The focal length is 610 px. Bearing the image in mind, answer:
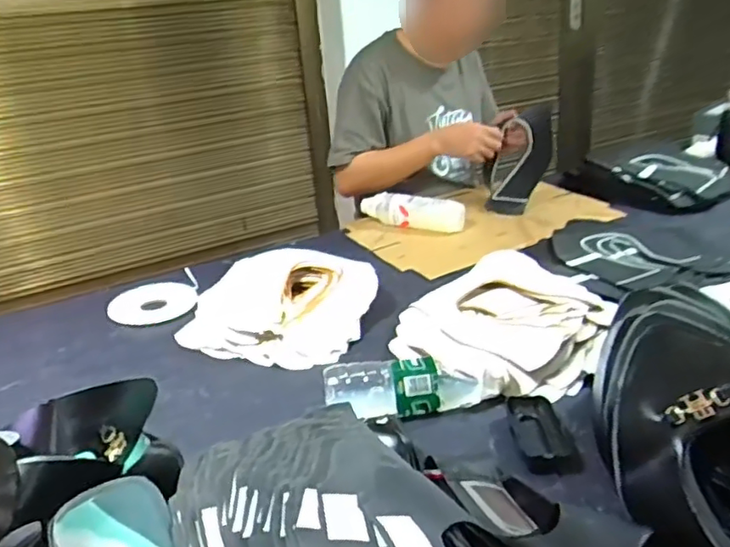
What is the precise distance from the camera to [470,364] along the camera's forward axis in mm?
789

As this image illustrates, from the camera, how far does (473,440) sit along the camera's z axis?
686 mm

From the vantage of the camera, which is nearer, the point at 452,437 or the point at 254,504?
the point at 254,504

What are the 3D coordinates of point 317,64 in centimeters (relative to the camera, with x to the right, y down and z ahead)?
(-16.8, -74.7, 218.4)

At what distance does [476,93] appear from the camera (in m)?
1.539

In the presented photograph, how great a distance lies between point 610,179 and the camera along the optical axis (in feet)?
4.504

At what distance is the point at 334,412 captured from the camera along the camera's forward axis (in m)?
0.607

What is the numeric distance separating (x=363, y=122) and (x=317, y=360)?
2.365 ft

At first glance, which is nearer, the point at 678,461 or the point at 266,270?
the point at 678,461

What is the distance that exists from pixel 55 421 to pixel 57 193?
5.689 ft

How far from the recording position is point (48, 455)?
0.509 m

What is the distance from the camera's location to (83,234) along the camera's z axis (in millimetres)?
2064

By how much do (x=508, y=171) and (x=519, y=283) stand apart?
548 mm

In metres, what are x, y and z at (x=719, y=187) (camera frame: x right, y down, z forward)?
(0.758, -0.184, 1.308)

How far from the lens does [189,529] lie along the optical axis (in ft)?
1.781

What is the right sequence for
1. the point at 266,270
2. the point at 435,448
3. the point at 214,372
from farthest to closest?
the point at 266,270
the point at 214,372
the point at 435,448

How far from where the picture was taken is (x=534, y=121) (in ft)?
4.253

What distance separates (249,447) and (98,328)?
0.482m

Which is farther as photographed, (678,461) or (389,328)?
(389,328)

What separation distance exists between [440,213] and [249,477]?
78.4cm

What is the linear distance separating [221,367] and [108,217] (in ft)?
4.898

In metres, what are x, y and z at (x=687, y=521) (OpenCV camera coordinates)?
(0.253, 0.194, 0.481)

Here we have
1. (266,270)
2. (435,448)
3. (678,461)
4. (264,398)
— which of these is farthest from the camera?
(266,270)
